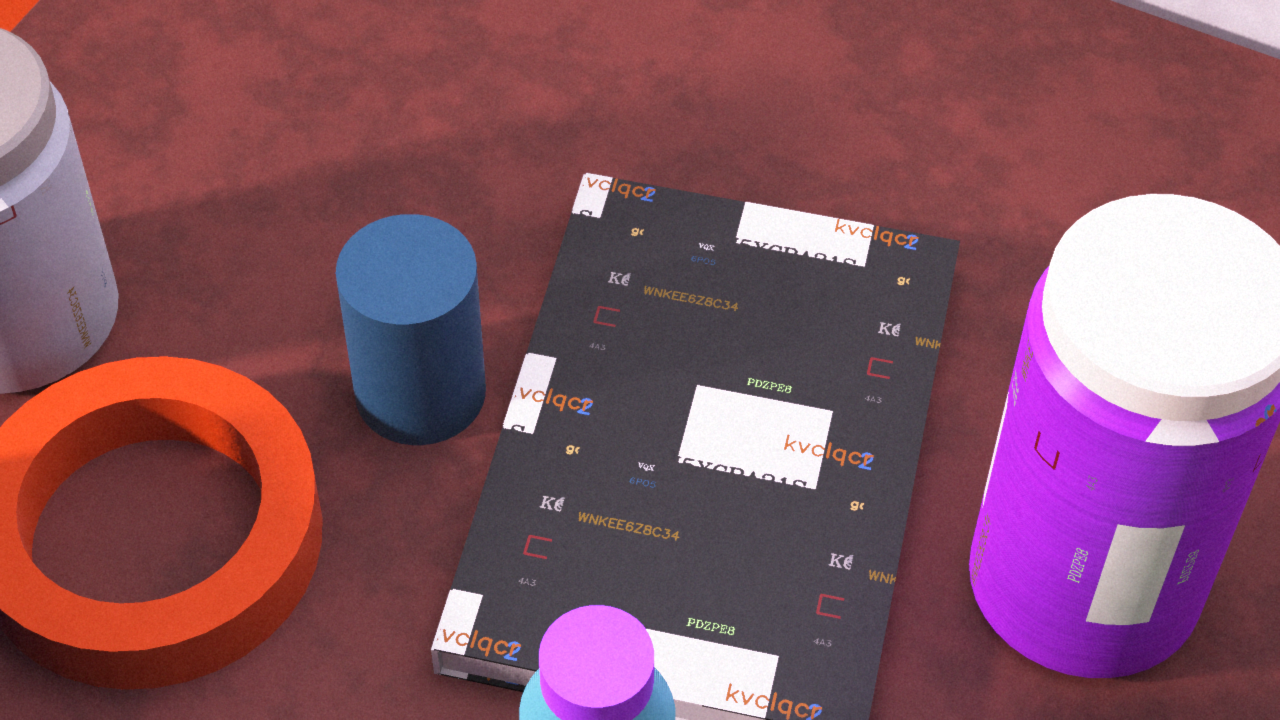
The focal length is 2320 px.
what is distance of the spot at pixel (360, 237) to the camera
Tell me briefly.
Estimated at 0.731 meters.
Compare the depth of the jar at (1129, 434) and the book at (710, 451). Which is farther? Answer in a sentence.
The book is farther.
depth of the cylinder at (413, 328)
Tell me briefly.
0.713 meters, roughly.
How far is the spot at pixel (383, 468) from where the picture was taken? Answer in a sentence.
I'd estimate 0.759 meters.
